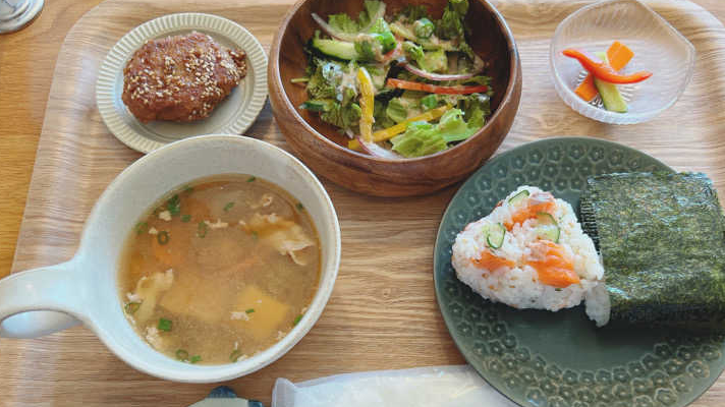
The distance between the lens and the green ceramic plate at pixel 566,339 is 38.5 cm.
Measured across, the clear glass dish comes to 8.8 cm.
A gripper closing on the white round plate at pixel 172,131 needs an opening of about 9.8 cm.
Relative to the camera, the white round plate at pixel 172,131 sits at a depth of 43.0 cm.
